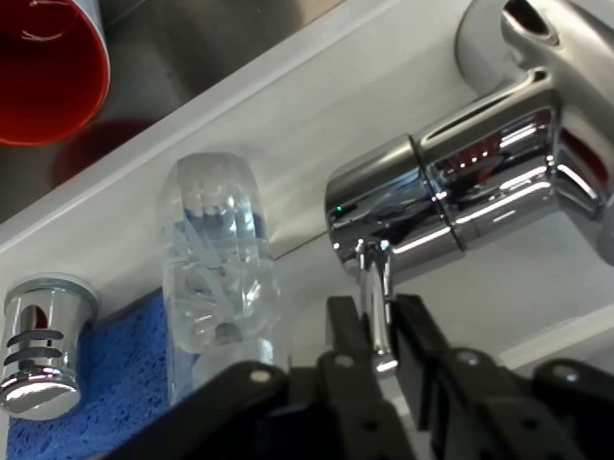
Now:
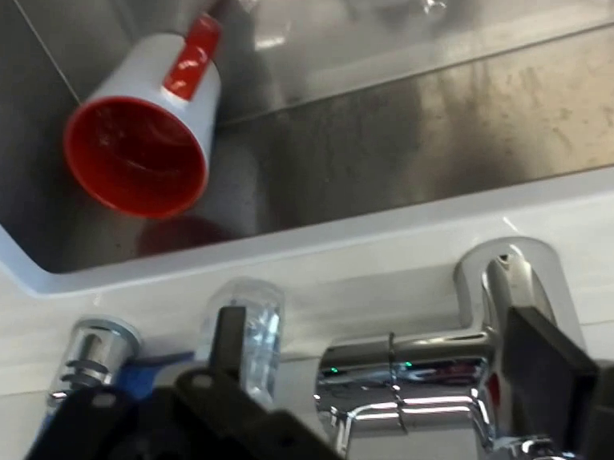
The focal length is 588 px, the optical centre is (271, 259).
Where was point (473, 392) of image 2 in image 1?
[548, 159]
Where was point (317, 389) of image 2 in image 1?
[333, 235]
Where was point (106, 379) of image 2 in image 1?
[63, 346]
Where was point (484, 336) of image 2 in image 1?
[540, 78]
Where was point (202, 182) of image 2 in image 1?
[105, 70]
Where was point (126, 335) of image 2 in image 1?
[74, 289]
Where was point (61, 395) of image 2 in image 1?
[10, 383]
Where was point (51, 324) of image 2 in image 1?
out of view
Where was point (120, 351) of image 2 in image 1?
[74, 312]
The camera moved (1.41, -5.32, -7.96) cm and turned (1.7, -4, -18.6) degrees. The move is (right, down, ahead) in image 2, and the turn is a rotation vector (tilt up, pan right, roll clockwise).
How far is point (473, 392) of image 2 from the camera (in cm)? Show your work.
Match in image 1: (548, 159)
Lens distortion: small
Without the rotation = (548, 159) rotated by (-1.7, 4, 18.6) degrees = (614, 277)
Disparity in x = 614 - 473 = 141 px
Pixels from centre = 614 - 271 = 343 px
Depth = (focal length * move right - pixels from centre * move ahead) / disparity = (588 * 1.41 - 343 * (-7.96)) / 141 = (829.08 - (-2730.28)) / 141 = 3559.36 / 141 = 25.2 cm
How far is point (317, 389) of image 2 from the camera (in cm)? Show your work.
Match in image 1: (333, 235)
Lens distortion: small
Without the rotation = (333, 235) rotated by (-1.7, 4, 18.6) degrees = (376, 280)
Disparity in y = 280 - 389 = -109 px
Pixels from centre = 280 - 259 = 21 px
Depth = (focal length * move down - pixels from centre * move ahead) / disparity = (588 * (-5.32) - 21 * (-7.96)) / (-109) = (-3128.16 - (-167.16)) / (-109) = -2961 / (-109) = 27.2 cm
